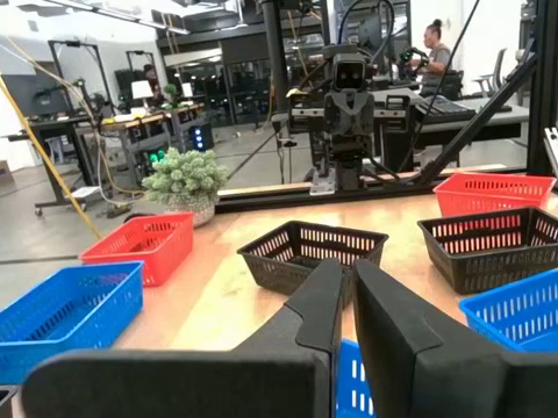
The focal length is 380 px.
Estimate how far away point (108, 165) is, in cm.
392.0
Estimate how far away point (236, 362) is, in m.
0.04
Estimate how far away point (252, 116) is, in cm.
450.5
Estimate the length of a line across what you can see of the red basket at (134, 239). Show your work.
Actual span ≈ 15.5 cm
Edge pixels: (80, 258), (190, 247)
Span in pixels = sqrt((190 - 80)^2 + (258 - 247)^2) = 111 px
